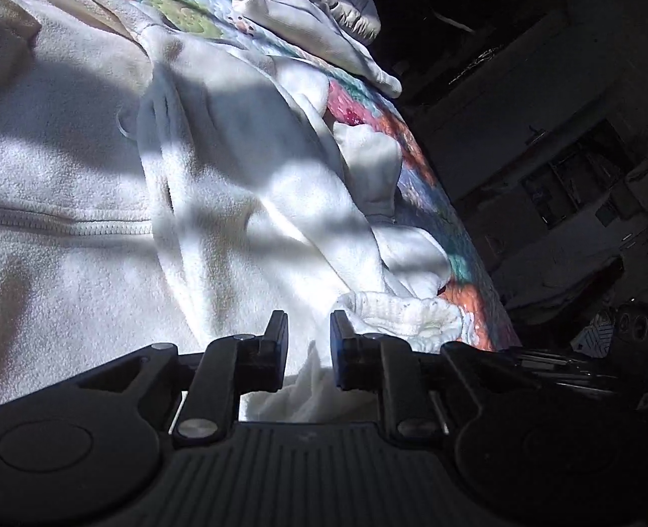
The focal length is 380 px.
1. does the camera sit more than 300 centimeters from pixel (478, 18)
(yes/no)
no
2. Which is closest to the camera between pixel (515, 286) and pixel (137, 38)?
pixel (137, 38)
3. From where the camera sits, does pixel (554, 403) lie nearer than pixel (406, 351)? (yes/no)
yes
4. what is distance of pixel (190, 314) to the camera
20.2 centimeters
5. What's the depth of pixel (7, 258) in this frame?
13.0 centimeters
6. Tell me the distance between pixel (137, 38) and pixel (478, 18).
155.2 centimeters
